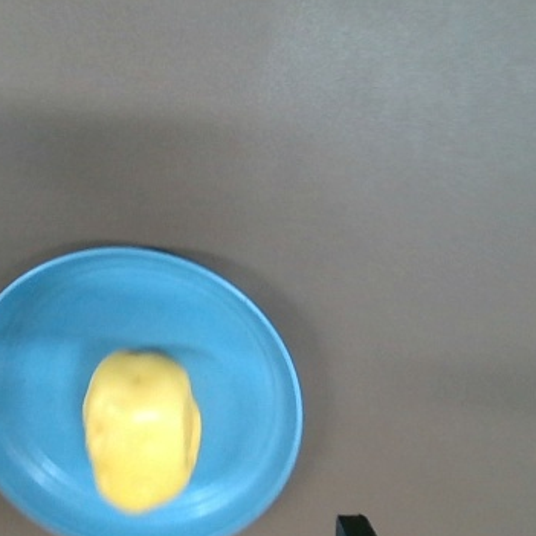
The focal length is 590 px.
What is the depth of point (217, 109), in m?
0.301
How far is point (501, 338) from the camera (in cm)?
32.6
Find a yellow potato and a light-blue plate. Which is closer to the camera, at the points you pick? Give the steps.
Yellow potato: at (144, 429), depth: about 30.7 cm
Light-blue plate: at (14, 406), depth: about 36.3 cm
Comparison: 30.7 < 36.3
Answer: yellow potato
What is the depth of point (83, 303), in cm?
33.8
